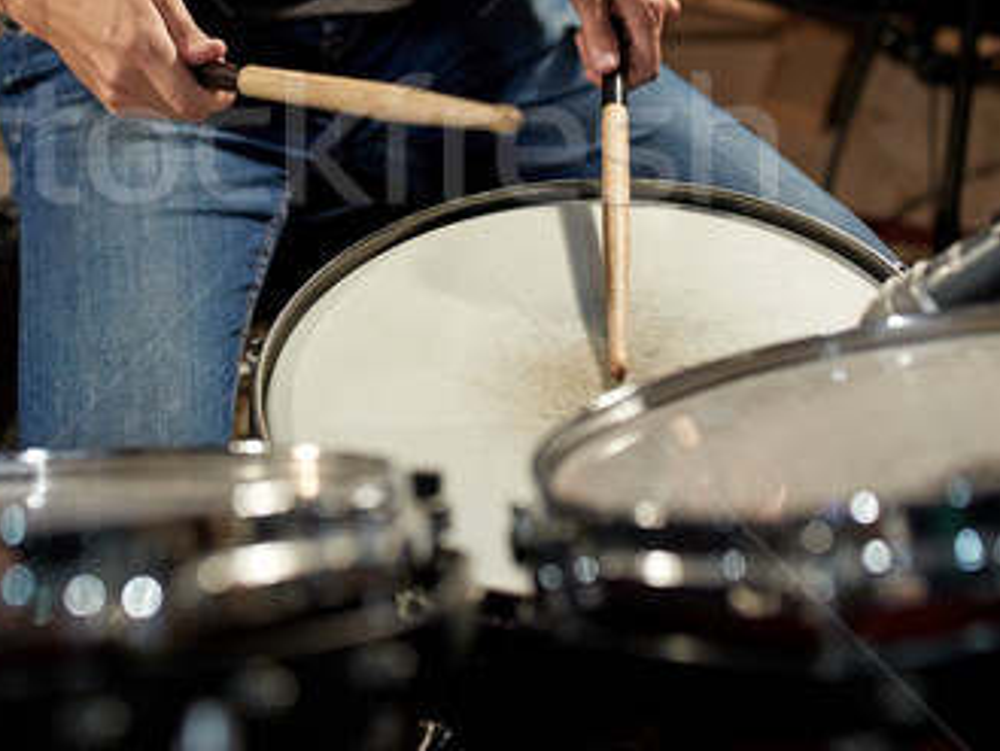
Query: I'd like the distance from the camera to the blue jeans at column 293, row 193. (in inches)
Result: About 52 in.
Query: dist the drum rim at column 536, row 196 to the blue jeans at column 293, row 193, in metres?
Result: I get 0.17 m.
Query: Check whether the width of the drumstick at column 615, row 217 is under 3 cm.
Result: Yep
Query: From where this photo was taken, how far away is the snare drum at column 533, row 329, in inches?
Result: Estimated at 45 in.
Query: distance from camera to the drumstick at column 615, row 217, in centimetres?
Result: Looks like 118 cm.
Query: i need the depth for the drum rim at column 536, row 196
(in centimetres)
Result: I'd estimate 124 cm.
